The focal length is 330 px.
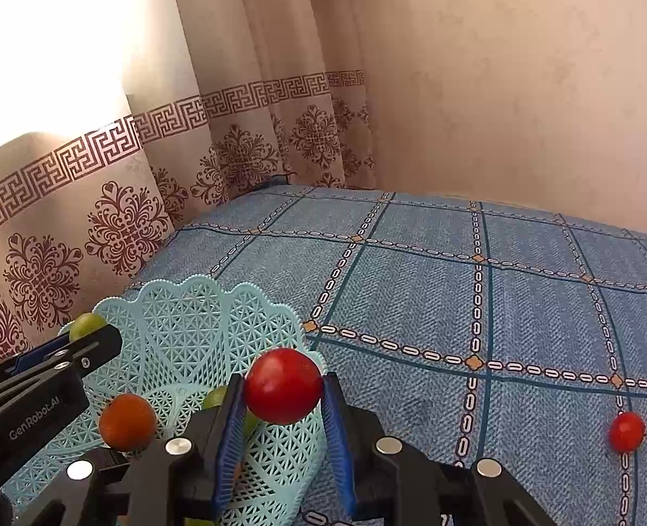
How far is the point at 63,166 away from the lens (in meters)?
0.30

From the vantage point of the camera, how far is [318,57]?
2.006 ft

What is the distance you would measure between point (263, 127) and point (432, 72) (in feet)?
2.01

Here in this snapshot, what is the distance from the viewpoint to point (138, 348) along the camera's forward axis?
0.22m

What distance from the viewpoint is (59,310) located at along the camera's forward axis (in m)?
0.34

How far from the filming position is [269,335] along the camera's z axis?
20.2 cm

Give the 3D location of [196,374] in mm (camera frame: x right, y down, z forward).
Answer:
(-90, 78, 215)

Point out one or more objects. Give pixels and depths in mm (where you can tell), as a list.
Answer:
- small tomato (625,432)
- red tomato (284,385): 104 mm

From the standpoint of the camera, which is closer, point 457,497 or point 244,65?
point 457,497

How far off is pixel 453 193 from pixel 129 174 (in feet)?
3.07

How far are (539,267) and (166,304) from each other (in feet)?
1.12

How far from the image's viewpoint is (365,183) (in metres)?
1.08

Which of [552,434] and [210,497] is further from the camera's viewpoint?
[552,434]

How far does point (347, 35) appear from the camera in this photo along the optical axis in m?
0.83

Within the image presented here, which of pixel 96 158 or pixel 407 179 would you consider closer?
pixel 96 158

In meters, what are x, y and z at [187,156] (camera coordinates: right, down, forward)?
(-0.195, -0.162, 0.447)

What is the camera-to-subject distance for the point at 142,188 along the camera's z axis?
37.0cm

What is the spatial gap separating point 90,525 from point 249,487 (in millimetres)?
123
